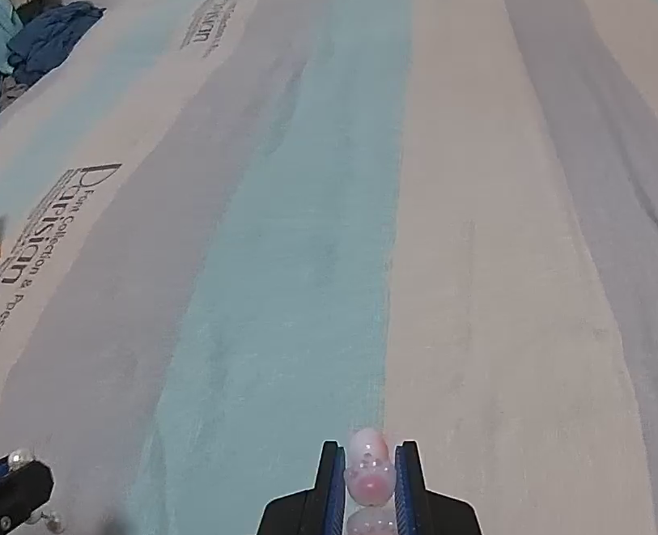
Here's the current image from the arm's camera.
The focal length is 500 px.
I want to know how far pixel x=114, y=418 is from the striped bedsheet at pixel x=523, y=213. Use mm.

About 331 mm

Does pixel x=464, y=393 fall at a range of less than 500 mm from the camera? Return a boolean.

True

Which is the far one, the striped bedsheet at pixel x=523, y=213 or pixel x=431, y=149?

Pixel x=431, y=149

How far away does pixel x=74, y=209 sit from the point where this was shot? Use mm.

About 496 mm

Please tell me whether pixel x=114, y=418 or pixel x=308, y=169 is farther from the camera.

Pixel x=308, y=169

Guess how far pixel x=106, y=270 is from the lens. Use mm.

About 403 mm

